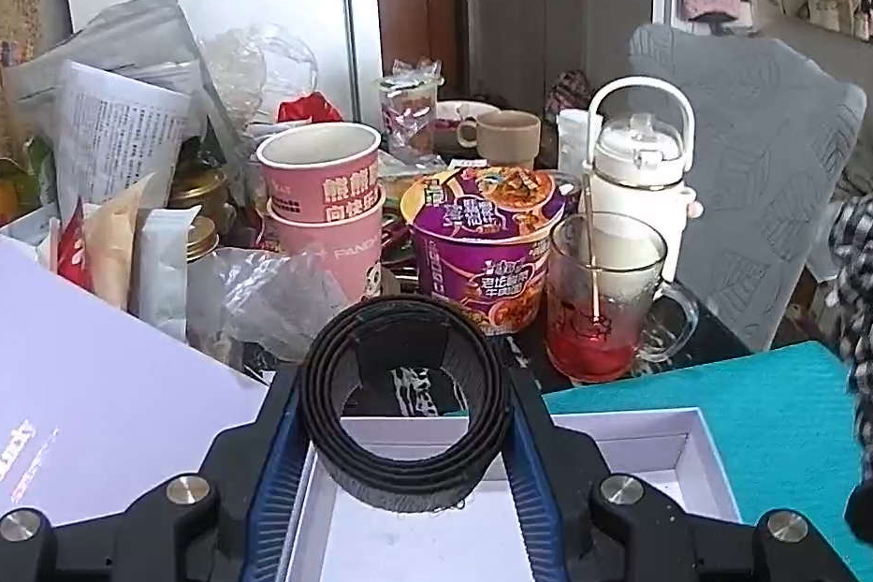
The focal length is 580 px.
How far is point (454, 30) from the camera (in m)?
3.813
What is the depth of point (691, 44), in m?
0.775
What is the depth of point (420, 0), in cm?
368.9
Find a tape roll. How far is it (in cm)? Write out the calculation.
Position in the image: (371, 339)
Endpoints: (298, 404), (506, 404)
Size in pixels = 506 - 298 = 208 px
True size ≈ 3.9 cm
Distance = focal length × true size / size in pixels = 580 × 3.9 / 208 = 10.9 cm
